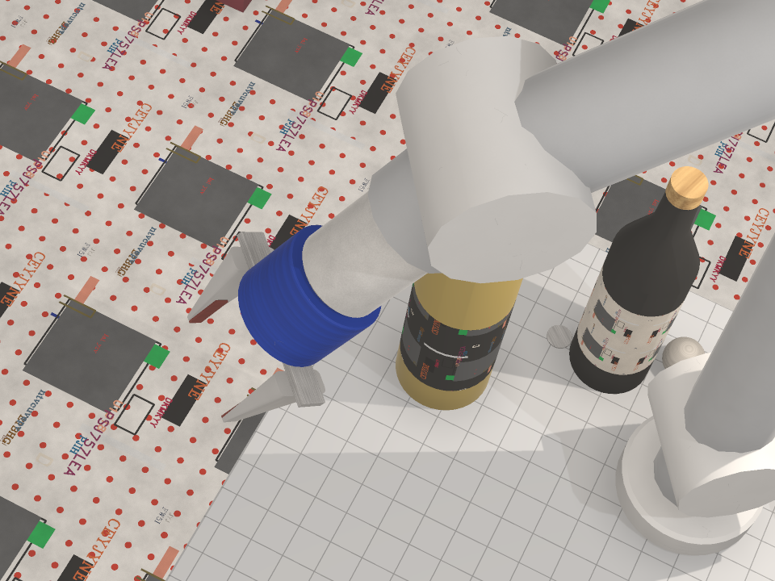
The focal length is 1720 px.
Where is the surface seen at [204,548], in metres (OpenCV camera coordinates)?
(-0.157, 0.221, 1.480)

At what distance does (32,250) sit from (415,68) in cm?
167.5

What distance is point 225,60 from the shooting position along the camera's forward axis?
9.176 ft

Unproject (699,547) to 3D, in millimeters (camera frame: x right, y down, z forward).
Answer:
(271, 224, 1500)

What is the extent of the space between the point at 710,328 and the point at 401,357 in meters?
0.308

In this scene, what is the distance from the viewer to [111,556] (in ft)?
7.765

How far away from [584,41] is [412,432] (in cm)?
147.4

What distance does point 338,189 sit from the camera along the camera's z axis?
2697 millimetres

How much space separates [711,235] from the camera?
272.3cm

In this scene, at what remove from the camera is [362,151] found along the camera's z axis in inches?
107.73

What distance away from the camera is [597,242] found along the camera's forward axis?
8.843ft

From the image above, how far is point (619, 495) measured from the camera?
1532mm

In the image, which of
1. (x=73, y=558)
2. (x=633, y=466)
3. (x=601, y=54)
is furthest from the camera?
(x=73, y=558)

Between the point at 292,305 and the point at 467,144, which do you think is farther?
the point at 292,305

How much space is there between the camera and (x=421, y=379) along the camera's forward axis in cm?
153.0

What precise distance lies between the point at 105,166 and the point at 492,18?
70.3 centimetres

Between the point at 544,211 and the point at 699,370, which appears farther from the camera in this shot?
the point at 699,370

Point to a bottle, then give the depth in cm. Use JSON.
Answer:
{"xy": [640, 290], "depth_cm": 143.1}
